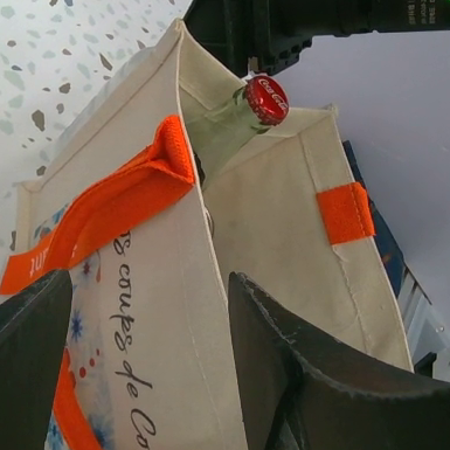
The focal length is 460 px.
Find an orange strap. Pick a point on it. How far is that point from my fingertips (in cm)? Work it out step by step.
Where the fingertips would meet: at (148, 280), depth ≈ 14.8 cm
Orange strap: at (344, 206), depth ≈ 31.1 cm
Ahead = object depth - fingertip depth = 31.1 - 14.8 = 16.3 cm
Right of the fingertips ≈ 12.5 cm
Down from the fingertips ≈ -2.3 cm
Straight-line distance = √(ahead² + right² + down²) = √(16.3² + 12.5² + (-2.3)²) = 20.7 cm
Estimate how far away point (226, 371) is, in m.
0.206
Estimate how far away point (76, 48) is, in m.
0.554
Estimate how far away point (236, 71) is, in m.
0.301
